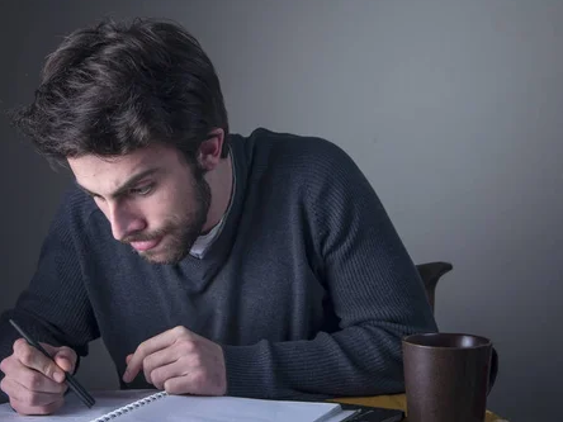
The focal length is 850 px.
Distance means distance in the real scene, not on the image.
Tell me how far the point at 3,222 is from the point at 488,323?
1.31m

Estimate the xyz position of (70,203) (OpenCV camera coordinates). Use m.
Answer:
(-0.37, -0.01, 1.50)

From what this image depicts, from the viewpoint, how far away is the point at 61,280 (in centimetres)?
145

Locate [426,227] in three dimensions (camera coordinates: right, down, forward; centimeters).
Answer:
(39, 4, 228)

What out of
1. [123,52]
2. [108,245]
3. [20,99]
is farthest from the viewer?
[20,99]

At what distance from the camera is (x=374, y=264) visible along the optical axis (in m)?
1.31

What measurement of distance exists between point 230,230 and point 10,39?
1.07 meters

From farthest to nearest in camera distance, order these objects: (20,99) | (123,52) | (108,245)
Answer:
(20,99)
(108,245)
(123,52)

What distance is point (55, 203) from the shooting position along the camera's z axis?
87.7 inches

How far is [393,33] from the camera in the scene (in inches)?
88.9

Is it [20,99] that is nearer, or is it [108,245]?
[108,245]

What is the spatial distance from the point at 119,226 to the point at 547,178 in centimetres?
140

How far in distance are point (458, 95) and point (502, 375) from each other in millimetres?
761

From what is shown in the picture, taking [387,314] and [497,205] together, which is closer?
[387,314]

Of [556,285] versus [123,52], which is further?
[556,285]

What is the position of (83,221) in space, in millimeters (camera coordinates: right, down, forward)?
(-348, 18, 1485)

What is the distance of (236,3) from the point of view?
2.26 m

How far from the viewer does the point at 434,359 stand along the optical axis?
873 mm

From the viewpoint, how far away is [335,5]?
7.37 ft

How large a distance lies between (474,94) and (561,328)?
2.18ft

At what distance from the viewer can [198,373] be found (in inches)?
40.4

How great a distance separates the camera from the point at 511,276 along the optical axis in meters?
2.27

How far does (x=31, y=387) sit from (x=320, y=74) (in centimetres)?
144
